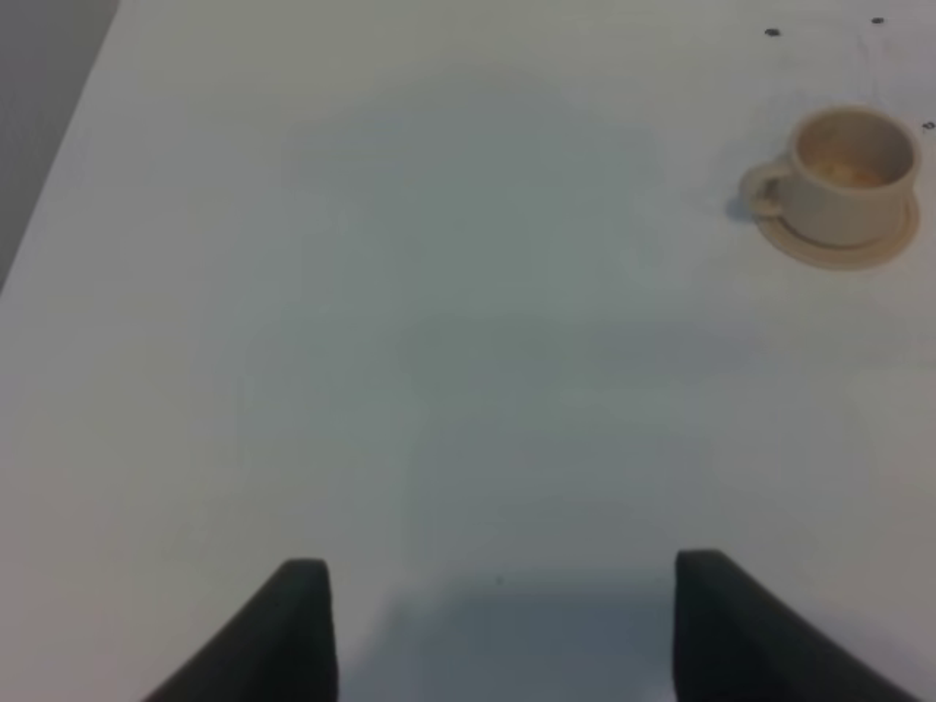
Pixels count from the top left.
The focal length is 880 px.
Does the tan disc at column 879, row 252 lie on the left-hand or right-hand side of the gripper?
Right.
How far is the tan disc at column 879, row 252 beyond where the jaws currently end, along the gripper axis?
265 mm.
